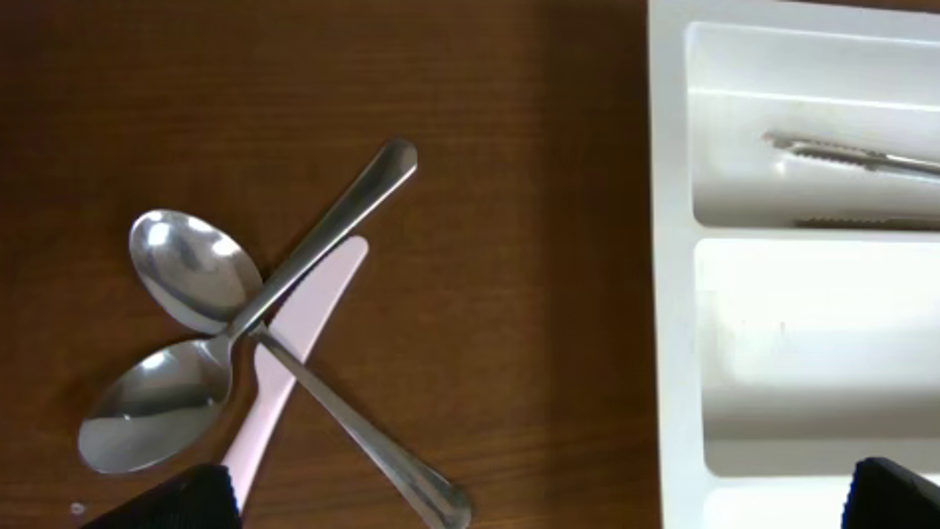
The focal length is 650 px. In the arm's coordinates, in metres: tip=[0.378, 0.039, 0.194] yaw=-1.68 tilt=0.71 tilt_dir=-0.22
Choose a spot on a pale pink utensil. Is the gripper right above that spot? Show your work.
Pale pink utensil: at (303, 315)
Spot straight below the gripper: (500, 453)
Offset right in the image ~ -0.091 m
Offset up in the image ~ 0.059 m
Image right, in the arm's axes = (cos(yaw), sin(yaw)) = (cos(-1.68), sin(-1.68)) = (-0.109, -0.994)
Image up, in the arm's axes = (-sin(yaw), cos(yaw)) = (0.994, -0.109)
Move = offset right * image right + offset up * image up = -0.091 * (-0.109, -0.994) + 0.059 * (0.994, -0.109) = (0.069, 0.084) m
New position = tip + move = (0.378, 0.039) + (0.069, 0.084) = (0.447, 0.123) m
Distance to move = sqrt(0.069**2 + 0.084**2) = 0.109 m
Lined up (within 0.02 m)? 0.109 >= 0.02, so no
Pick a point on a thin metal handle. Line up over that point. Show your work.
Thin metal handle: at (392, 166)
Spot straight below the gripper: (500, 453)
Offset right in the image ~ -0.056 m
Offset up in the image ~ 0.135 m
Image right, in the arm's axes = (cos(yaw), sin(yaw)) = (cos(-1.68), sin(-1.68)) = (-0.109, -0.994)
Image up, in the arm's axes = (-sin(yaw), cos(yaw)) = (0.994, -0.109)
Move = offset right * image right + offset up * image up = -0.056 * (-0.109, -0.994) + 0.135 * (0.994, -0.109) = (0.140, 0.041) m
New position = tip + move = (0.378, 0.039) + (0.140, 0.041) = (0.518, 0.080) m
Distance to move = sqrt(0.140**2 + 0.041**2) = 0.146 m
Lined up before the move (within 0.02 m)? 0.146 >= 0.02, so no
